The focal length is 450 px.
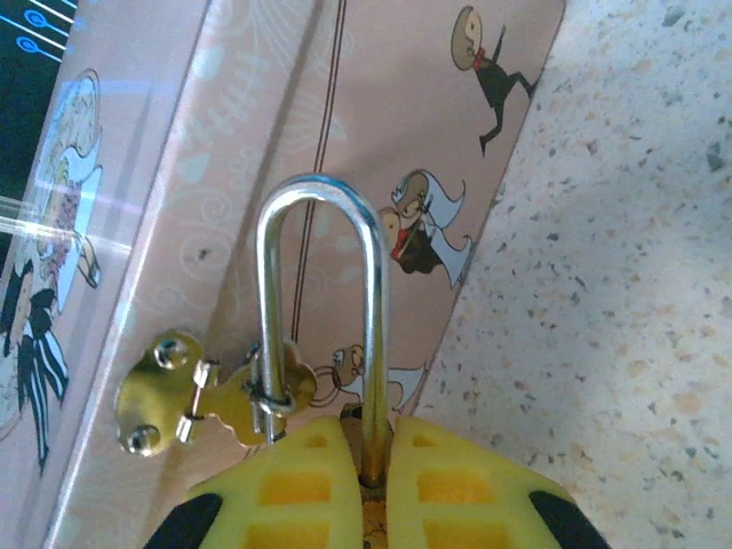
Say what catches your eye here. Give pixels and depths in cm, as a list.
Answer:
- pink tin (207, 137): 6.9 cm
- padlock (374, 297): 7.1 cm
- brass hasp (219, 395): 8.0 cm

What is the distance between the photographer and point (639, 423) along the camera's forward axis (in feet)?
0.295

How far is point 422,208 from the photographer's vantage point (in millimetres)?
105

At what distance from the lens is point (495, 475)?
0.068m

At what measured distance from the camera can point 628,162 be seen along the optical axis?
3.98 inches

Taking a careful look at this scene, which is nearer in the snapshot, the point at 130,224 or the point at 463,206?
the point at 130,224

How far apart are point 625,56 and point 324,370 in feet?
0.336

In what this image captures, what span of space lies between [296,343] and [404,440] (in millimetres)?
28

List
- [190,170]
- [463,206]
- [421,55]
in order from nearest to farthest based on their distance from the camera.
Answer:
1. [190,170]
2. [421,55]
3. [463,206]

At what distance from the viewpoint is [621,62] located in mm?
106

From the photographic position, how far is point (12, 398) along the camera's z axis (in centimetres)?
12.3

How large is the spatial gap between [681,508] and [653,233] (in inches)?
2.12

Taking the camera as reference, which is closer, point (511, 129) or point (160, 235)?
point (160, 235)

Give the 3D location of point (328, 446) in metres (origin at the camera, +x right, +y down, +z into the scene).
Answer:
(-0.007, 0.029, 0.078)

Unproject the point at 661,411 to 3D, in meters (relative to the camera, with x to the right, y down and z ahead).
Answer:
(0.058, 0.026, 0.088)

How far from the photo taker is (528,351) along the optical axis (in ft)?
0.359

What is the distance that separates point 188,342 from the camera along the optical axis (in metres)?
0.075
